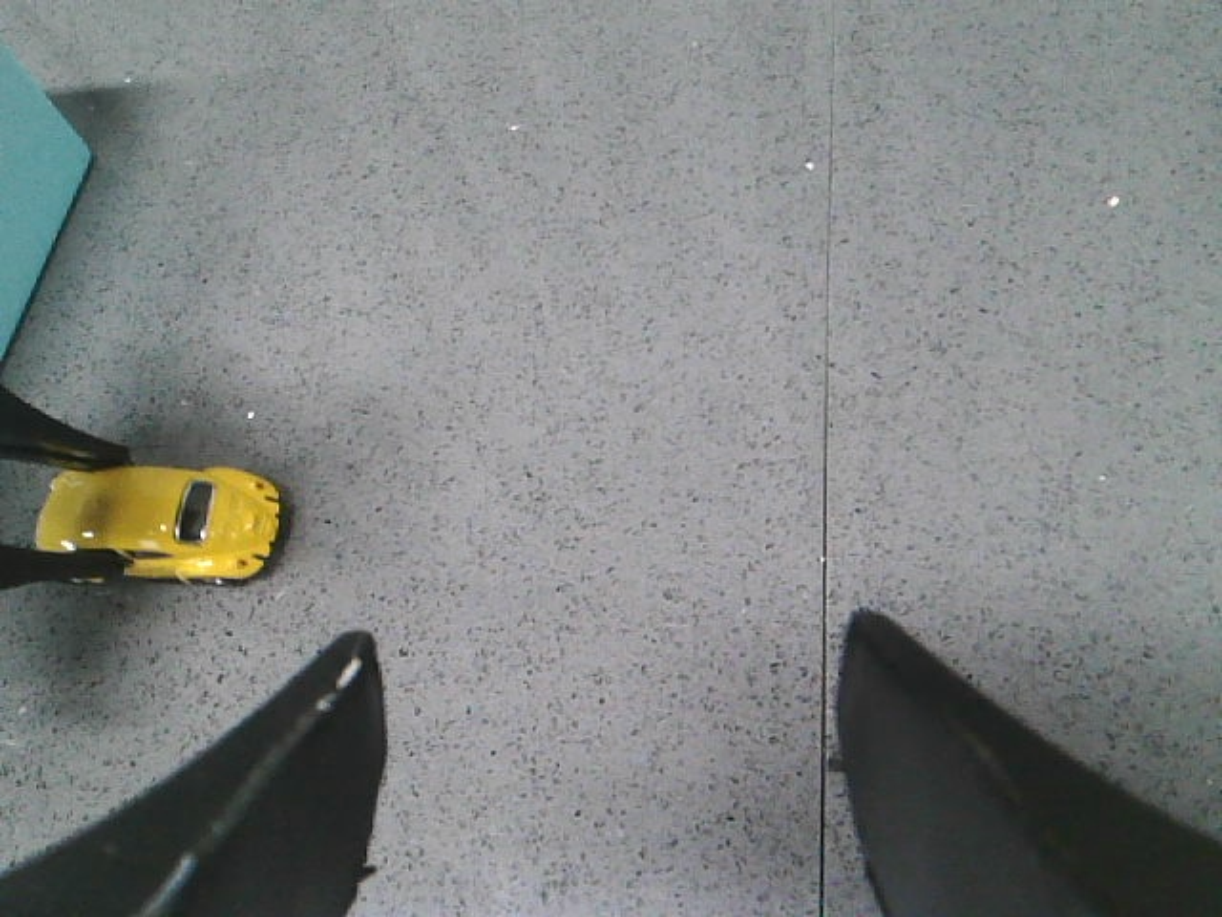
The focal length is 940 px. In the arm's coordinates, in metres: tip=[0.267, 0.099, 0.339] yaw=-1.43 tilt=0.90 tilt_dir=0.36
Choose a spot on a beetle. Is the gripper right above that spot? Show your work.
Beetle: at (165, 520)
Where the gripper would land: (815, 863)
Gap right in the picture: about -0.228 m
Gap up in the picture: about 0.124 m
Picture right, in the arm's axes = (cos(yaw), sin(yaw)) = (cos(-1.43), sin(-1.43)) = (0.140, -0.990)
Picture up, in the arm's axes = (-sin(yaw), cos(yaw)) = (0.990, 0.140)
Move = gap right * picture right + gap up * picture up = -0.228 * (0.140, -0.990) + 0.124 * (0.990, 0.140) = (0.091, 0.243) m
New position = tip + move = (0.267, 0.099) + (0.091, 0.243) = (0.358, 0.342) m
Distance to move = sqrt(0.091^2 + 0.243^2) = 0.259 m
Lined up (within 0.02 m)? 0.259 >= 0.02, so no
